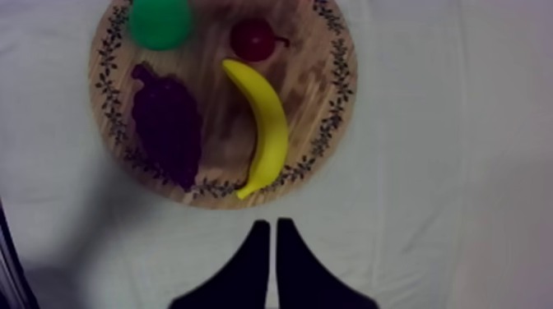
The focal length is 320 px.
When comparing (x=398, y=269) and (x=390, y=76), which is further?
(x=398, y=269)

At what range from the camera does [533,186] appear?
382mm

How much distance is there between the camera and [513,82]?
1.287 ft

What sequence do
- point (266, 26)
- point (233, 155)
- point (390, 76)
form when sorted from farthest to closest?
point (390, 76), point (233, 155), point (266, 26)

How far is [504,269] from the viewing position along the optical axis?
43.2 cm

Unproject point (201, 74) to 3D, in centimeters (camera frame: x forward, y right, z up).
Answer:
(32.5, -8.9, 8.7)

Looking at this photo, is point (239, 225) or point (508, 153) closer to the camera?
point (239, 225)

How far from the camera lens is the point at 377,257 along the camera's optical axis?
17.81 inches

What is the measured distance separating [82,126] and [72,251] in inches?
5.99

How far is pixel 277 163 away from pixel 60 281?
1.030 feet

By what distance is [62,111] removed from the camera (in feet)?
0.926

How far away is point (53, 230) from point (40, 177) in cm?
6.5

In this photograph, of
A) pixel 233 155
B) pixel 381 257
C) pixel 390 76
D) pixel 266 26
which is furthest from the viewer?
pixel 381 257

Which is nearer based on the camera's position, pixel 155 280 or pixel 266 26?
pixel 266 26

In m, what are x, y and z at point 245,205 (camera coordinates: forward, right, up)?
(0.357, -0.045, -0.056)

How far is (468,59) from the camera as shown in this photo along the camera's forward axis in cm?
44.6

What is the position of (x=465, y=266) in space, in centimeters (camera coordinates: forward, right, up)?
(51.2, 34.2, -21.1)

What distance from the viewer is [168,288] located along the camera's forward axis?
1.166 ft

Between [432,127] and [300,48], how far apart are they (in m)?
0.235

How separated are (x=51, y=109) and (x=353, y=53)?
35.5 cm

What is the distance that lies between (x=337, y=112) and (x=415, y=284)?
1.143ft

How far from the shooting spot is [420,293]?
508mm

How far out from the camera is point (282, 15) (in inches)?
13.38
